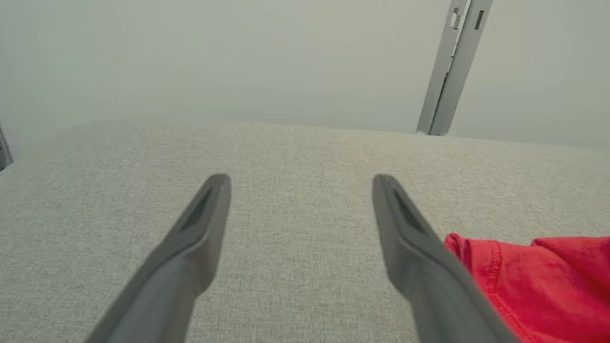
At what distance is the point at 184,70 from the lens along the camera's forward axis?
0.73 metres

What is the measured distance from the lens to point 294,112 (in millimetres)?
791

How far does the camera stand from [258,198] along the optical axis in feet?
1.09

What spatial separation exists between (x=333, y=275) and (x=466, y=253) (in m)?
0.09

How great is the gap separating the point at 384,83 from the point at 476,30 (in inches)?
7.75

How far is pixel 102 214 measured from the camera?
0.30 meters

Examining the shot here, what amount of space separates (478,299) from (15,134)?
103.5cm

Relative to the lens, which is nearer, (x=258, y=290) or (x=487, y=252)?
(x=487, y=252)

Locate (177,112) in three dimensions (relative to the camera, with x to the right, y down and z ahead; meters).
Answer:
(-0.283, -0.131, 0.784)

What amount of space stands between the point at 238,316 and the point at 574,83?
84.6 centimetres

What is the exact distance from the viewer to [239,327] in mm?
226

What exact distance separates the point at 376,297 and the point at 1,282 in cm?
26.6

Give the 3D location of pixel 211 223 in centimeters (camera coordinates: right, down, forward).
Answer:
(-2.3, 1.3, 8.6)

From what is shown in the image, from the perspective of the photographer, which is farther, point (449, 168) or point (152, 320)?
point (449, 168)

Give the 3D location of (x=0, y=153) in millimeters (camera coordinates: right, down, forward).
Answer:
(-739, -43, 815)

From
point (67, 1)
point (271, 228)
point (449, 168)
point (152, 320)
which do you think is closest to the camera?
point (152, 320)

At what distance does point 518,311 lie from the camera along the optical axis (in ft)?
0.70

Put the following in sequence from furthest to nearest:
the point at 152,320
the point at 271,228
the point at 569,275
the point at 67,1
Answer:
the point at 67,1 > the point at 271,228 > the point at 569,275 > the point at 152,320

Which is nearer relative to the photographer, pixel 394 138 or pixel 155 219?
pixel 155 219

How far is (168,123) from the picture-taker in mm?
473

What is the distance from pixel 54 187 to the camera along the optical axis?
0.33m

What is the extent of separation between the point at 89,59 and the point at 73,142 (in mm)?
394

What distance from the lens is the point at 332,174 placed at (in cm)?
37.7
